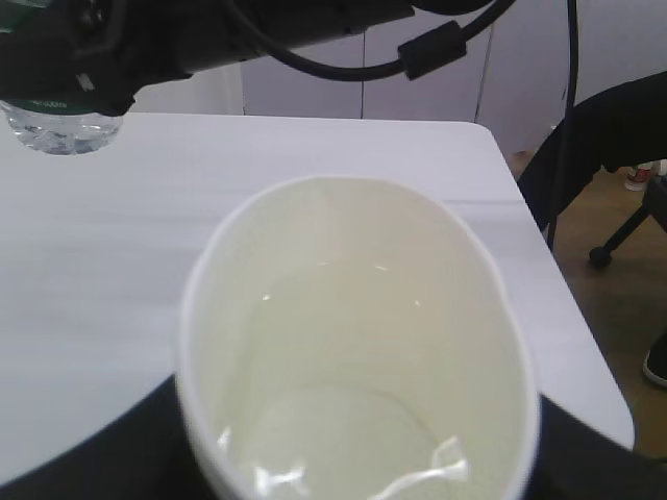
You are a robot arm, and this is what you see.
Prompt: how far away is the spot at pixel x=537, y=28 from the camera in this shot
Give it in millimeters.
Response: 1551 mm.

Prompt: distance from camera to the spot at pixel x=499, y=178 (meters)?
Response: 0.448 m.

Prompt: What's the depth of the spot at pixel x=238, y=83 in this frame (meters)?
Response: 1.562 m.

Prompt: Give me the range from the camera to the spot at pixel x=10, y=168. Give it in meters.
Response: 0.459 m.

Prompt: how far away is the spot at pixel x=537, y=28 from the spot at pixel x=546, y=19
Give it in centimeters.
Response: 3.4 cm.

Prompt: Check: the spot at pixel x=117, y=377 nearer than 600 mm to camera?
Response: Yes.

